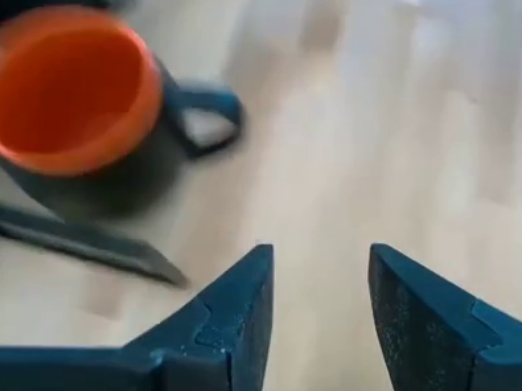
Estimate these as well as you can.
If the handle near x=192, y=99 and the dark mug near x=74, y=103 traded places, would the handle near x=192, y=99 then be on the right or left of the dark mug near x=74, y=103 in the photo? left
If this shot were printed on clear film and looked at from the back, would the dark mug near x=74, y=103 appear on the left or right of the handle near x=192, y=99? right
